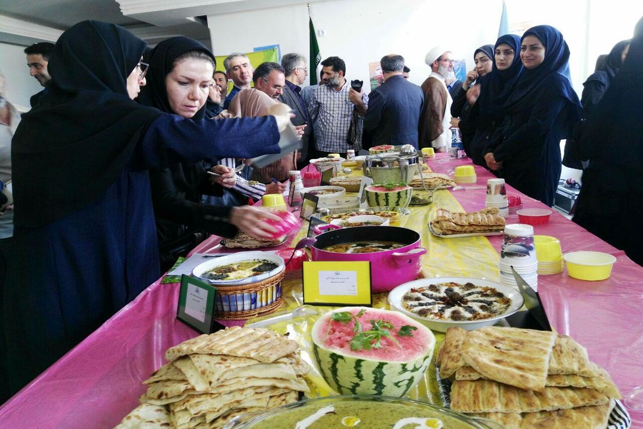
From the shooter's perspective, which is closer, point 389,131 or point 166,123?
point 166,123

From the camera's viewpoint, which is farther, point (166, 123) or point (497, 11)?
point (497, 11)

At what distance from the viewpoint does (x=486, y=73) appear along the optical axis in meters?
5.00

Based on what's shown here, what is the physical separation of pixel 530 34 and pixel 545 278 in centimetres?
278

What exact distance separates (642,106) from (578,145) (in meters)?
0.45

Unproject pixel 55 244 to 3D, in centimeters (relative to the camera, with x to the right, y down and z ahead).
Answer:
(-88, 10, 147)

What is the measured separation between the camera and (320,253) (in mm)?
1241

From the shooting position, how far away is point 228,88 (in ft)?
29.8

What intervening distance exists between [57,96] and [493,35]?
26.1 ft

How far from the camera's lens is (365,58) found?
841 cm

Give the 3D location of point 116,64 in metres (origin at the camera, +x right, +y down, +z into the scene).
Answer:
(-0.69, -0.50, 1.50)

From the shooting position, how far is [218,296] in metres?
1.13

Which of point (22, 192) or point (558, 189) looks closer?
point (22, 192)

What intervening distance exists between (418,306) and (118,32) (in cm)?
135

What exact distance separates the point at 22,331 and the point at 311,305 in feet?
3.39

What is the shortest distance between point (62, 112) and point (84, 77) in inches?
6.3

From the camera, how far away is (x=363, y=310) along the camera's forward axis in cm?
84

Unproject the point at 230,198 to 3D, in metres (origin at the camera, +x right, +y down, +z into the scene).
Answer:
(-0.54, -0.10, 2.67)

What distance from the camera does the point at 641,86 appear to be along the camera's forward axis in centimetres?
223

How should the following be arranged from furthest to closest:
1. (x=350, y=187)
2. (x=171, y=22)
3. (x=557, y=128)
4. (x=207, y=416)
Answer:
(x=171, y=22), (x=557, y=128), (x=350, y=187), (x=207, y=416)

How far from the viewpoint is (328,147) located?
20.7 feet

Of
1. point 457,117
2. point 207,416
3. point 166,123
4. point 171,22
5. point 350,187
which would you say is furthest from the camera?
point 171,22

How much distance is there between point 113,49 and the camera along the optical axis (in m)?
1.51
